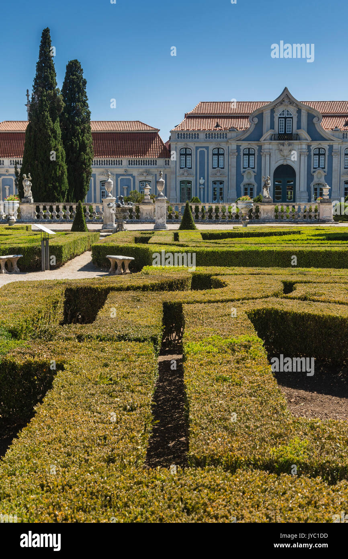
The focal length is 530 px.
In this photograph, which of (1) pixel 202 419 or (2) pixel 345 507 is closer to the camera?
(2) pixel 345 507

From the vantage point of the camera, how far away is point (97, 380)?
423 cm

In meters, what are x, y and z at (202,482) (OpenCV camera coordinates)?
(0.16, 1.11, 2.89)

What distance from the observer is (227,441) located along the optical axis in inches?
129

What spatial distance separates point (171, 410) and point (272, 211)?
904 inches

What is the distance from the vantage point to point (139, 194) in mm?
35906

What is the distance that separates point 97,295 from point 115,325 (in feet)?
7.81

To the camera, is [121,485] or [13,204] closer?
[121,485]

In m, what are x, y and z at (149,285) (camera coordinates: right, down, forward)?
(-0.37, 0.10, 8.15)

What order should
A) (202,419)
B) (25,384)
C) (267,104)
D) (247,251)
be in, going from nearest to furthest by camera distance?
(202,419), (25,384), (247,251), (267,104)

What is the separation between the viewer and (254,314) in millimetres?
6570

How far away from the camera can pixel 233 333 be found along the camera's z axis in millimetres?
5477

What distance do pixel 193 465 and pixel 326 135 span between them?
42.0 metres

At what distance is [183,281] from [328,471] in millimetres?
5681

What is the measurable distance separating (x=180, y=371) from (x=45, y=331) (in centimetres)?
171

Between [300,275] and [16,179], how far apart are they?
26.7 m

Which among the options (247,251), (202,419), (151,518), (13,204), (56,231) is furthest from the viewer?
(13,204)

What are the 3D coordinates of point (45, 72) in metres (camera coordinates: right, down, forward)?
(-7.30, -11.70, 29.95)

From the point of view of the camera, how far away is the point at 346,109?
143ft

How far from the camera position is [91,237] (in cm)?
1858

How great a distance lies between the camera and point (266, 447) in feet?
10.5

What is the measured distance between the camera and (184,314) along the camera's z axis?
6.34 meters
